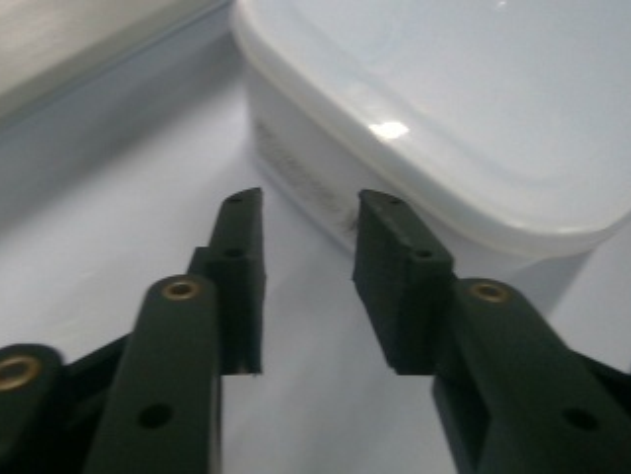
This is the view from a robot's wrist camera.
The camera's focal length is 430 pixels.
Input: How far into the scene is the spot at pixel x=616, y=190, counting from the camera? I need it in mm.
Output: 96
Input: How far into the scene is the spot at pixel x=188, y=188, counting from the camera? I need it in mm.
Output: 155
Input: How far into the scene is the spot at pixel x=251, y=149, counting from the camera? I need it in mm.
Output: 166
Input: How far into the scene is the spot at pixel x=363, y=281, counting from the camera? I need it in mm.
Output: 101
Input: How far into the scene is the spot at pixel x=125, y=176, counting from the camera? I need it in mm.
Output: 153
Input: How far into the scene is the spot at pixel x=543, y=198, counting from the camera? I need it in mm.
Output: 93
